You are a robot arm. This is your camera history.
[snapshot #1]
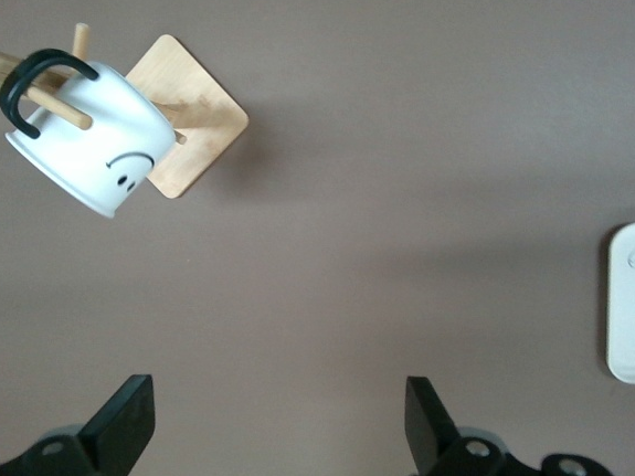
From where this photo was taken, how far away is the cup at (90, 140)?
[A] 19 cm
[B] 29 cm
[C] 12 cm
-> B
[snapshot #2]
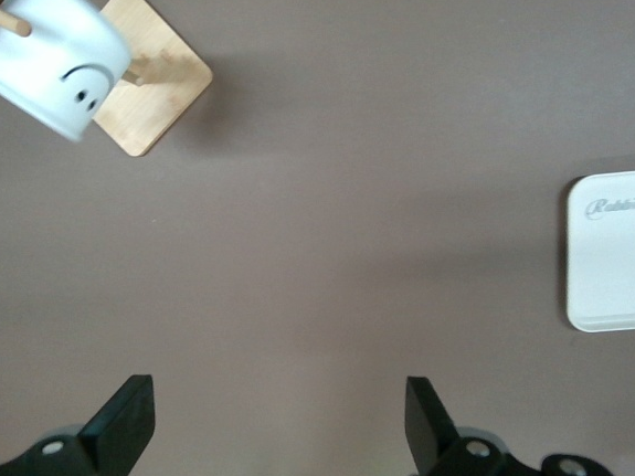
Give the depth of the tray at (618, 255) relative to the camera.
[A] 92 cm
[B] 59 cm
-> B
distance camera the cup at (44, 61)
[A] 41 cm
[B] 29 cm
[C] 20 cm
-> B
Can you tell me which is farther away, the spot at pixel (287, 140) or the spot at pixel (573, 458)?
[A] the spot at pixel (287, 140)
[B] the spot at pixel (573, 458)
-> A
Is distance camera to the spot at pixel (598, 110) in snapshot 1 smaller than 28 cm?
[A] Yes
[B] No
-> B
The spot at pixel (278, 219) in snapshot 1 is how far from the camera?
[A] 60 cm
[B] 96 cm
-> A
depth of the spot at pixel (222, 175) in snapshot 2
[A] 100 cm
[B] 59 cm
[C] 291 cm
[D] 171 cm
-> B
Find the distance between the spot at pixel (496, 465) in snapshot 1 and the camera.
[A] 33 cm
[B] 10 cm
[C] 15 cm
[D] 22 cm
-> B
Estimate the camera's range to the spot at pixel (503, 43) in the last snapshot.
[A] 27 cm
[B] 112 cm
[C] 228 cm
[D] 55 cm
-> D
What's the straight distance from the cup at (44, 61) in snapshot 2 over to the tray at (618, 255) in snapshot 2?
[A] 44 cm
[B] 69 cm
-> B
